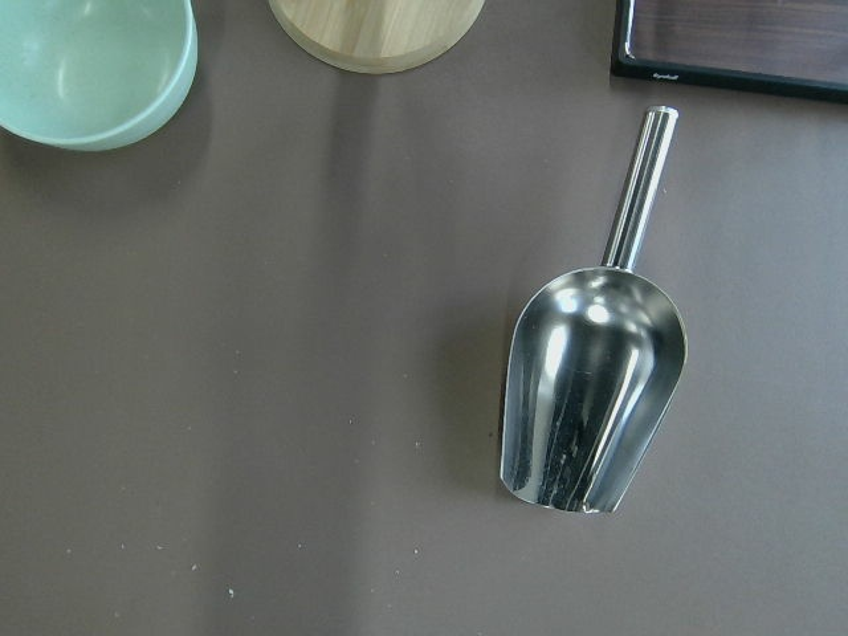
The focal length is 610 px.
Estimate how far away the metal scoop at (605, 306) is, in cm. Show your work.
Real span ≈ 8.2 cm
Opposite edges: (547, 285), (684, 336)
Span in the image = √((684 - 547)² + (336 - 285)²) = 146 px
Depth = focal length · real span / span in the image = 610 · 8.2 / 146 = 34.3 cm
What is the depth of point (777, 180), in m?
0.394
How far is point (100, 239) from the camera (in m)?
0.389
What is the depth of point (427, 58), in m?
0.400
